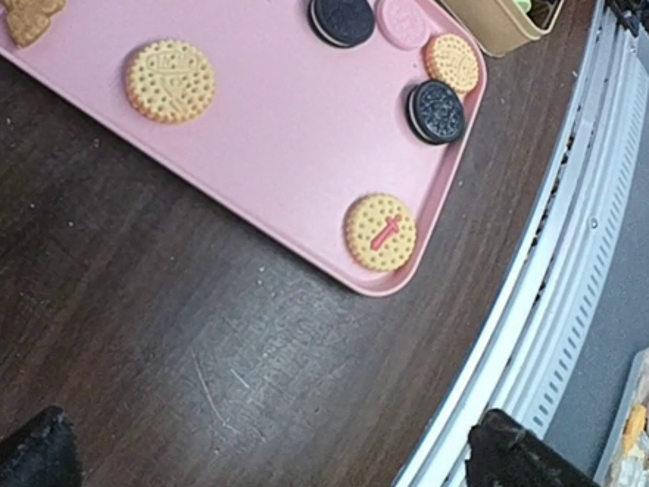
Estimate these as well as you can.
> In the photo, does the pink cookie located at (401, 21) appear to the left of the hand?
No.
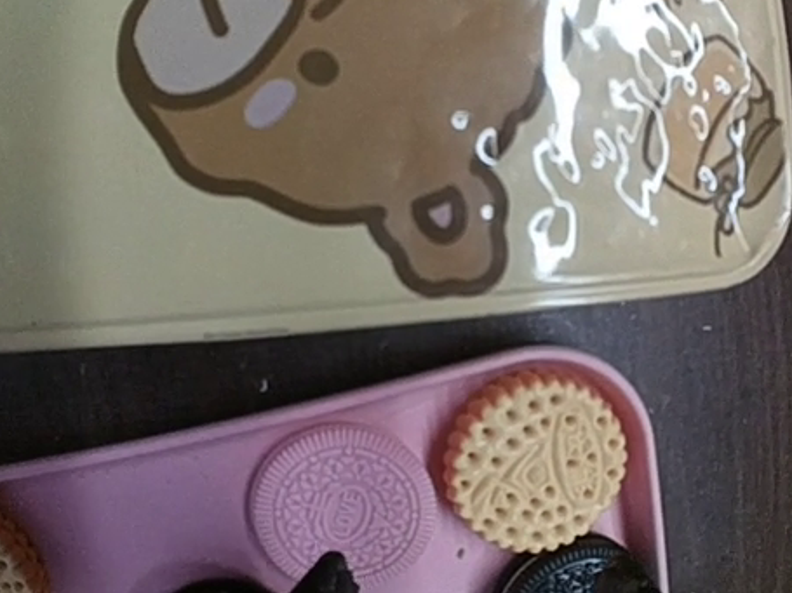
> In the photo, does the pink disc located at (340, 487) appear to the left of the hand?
Yes.
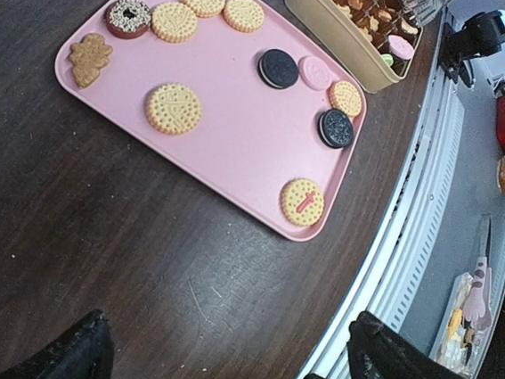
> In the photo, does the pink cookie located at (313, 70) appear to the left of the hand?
No.
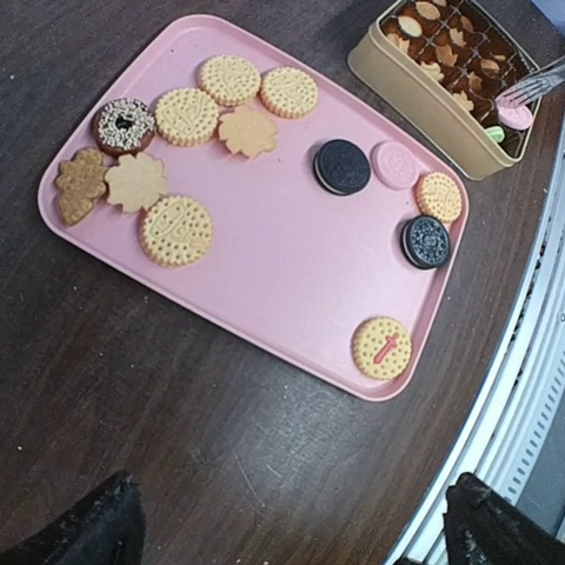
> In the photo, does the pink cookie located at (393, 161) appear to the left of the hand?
No.
